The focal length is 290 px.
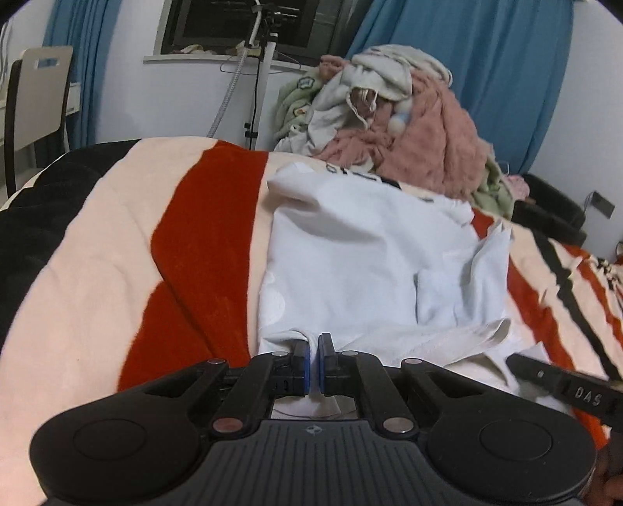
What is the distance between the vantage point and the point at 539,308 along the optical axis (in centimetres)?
29.5

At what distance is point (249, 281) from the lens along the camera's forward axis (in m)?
0.201

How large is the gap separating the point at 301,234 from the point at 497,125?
1773 mm

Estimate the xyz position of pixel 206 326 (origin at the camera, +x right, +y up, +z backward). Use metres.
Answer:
(-0.062, -0.032, -0.158)

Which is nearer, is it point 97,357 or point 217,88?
point 97,357

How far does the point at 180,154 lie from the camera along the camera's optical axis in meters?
0.301

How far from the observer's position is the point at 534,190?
1377 mm

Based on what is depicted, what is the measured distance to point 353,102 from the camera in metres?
0.851

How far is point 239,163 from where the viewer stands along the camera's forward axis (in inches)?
13.05

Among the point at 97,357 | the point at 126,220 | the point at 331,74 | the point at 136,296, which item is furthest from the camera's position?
the point at 331,74

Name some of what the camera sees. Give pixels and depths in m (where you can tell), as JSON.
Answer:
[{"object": "hose", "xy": [232, 88], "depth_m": 0.957}, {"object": "chair", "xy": [35, 97]}, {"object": "striped blanket", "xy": [117, 273], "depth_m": 0.152}, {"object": "white garment", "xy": [362, 257], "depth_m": 0.214}]

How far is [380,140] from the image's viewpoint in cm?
92.2

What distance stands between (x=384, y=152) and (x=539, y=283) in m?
0.702

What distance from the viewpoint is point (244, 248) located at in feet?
0.740

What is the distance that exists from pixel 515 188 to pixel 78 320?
1.597 meters

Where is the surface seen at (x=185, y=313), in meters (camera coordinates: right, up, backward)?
(-0.077, -0.025, -0.161)

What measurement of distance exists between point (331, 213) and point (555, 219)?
1297mm
